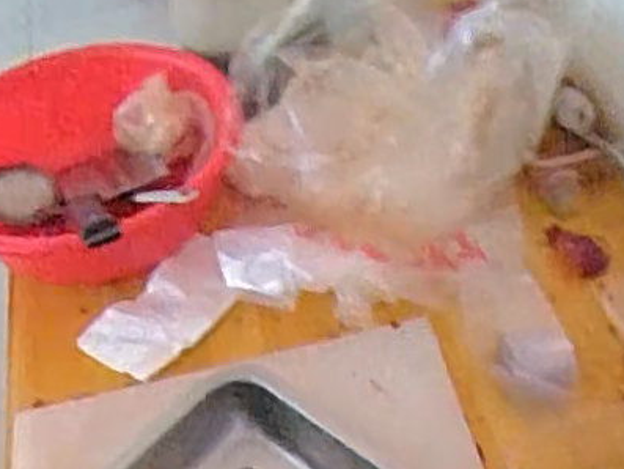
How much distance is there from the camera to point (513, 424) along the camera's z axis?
2.295ft

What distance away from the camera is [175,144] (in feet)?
3.02

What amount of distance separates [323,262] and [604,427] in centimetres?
25.8

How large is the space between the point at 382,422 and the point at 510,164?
0.772 ft

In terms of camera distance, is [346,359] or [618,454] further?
[346,359]

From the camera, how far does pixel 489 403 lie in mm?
714

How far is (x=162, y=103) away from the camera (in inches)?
37.18

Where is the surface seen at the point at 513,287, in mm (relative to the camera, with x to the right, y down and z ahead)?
(164, 43, 743)

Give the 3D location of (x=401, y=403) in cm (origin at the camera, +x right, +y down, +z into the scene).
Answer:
(7.2, 13.5, 73.9)

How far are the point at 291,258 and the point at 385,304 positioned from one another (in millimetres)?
89

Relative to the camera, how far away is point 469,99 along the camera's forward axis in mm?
735

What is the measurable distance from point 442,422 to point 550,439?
8.5 cm

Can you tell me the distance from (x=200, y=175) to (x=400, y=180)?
19.3cm

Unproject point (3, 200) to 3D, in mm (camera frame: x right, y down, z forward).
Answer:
(-298, -33, 931)

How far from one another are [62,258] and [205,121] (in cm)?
18.4

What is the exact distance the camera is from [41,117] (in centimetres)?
95.4

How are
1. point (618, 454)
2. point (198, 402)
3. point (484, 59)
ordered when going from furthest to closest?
point (484, 59) → point (198, 402) → point (618, 454)

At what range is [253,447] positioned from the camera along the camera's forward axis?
701 mm

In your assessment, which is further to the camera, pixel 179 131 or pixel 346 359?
pixel 179 131

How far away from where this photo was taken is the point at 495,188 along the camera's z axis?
2.565ft

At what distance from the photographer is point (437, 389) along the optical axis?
73.6cm

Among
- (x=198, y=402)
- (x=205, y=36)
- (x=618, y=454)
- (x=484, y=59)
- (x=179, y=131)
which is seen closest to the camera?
(x=618, y=454)

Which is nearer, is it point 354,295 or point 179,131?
point 354,295
